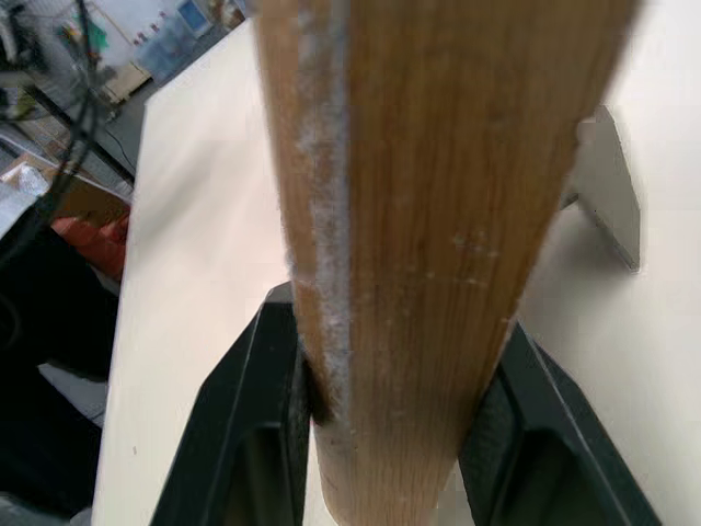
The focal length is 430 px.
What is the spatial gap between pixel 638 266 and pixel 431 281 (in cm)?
12.2

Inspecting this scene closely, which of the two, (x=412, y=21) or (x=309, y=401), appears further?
(x=309, y=401)

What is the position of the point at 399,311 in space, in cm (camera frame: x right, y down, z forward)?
(0.7, 0.6, 5.2)

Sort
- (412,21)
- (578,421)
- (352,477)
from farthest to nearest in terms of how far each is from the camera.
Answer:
(352,477) > (578,421) > (412,21)

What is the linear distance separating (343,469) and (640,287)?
0.375 ft

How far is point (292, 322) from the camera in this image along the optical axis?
2.78 inches

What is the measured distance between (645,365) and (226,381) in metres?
0.121

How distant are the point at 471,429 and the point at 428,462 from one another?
1.2cm

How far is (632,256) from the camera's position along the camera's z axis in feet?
0.441

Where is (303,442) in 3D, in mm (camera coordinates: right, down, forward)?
(-7, 29, 70)

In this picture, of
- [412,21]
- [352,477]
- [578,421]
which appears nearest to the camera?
[412,21]

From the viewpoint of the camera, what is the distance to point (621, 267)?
0.466 ft

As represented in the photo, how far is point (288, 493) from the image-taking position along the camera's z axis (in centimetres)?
6.1

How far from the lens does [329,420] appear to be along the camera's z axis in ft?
0.227

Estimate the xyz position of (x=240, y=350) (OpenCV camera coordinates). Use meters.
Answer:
(-0.016, 0.014, 0.067)

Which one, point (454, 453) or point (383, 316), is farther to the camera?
point (454, 453)

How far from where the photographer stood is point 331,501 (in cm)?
10.1

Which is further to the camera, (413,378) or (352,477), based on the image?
(352,477)

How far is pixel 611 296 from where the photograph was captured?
0.456 feet

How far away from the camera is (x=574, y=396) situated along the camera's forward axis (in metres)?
0.060

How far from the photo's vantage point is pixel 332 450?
0.077 metres
